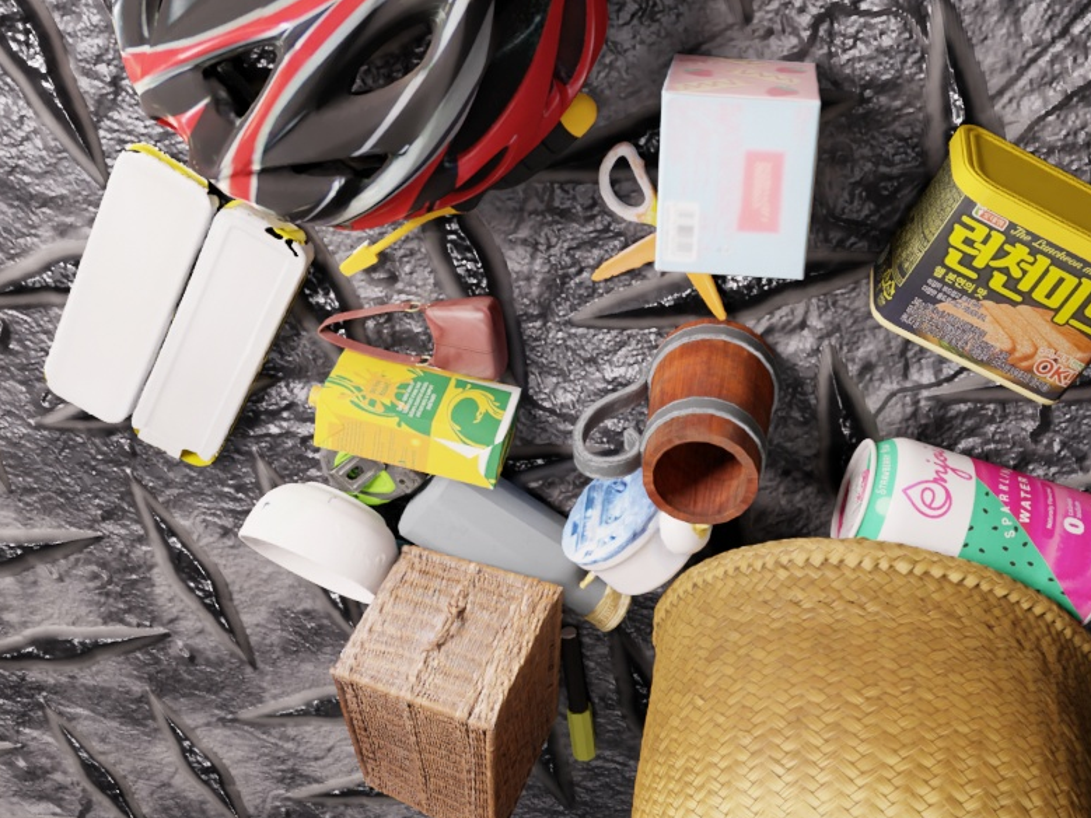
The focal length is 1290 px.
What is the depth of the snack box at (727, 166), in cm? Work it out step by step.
Edges: (737, 58), (737, 275)
True span: about 11.3 cm
Apparent span = 275 - 58 = 217 px
Depth = focal length * true span / apparent span = 1290 * 11.3 / 217 = 67.2 cm
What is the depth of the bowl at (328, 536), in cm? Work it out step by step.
Edges: (257, 500), (390, 570)
True span: about 10.1 cm
Apparent span = sqrt((390 - 257)^2 + (570 - 500)^2) = 150 px
Depth = focal length * true span / apparent span = 1290 * 10.1 / 150 = 86.9 cm
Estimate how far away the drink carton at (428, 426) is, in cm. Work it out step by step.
Edges: (310, 392), (510, 439)
True span: about 13.0 cm
Apparent span = sqrt((510 - 310)^2 + (439 - 392)^2) = 205 px
Depth = focal length * true span / apparent span = 1290 * 13.0 / 205 = 81.8 cm
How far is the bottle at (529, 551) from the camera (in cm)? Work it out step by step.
Edges: (412, 499), (631, 601)
True span: about 16.5 cm
Apparent span = sqrt((631 - 412)^2 + (601 - 499)^2) = 242 px
Depth = focal length * true span / apparent span = 1290 * 16.5 / 242 = 88.0 cm
